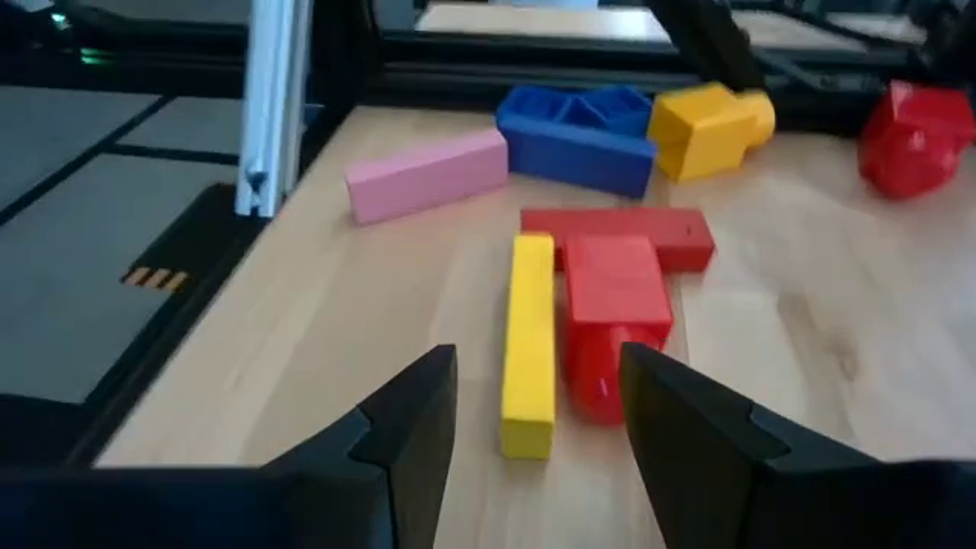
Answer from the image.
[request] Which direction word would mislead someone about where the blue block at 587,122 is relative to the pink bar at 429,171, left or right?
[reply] left
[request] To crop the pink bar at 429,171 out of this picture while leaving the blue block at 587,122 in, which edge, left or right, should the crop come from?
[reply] left
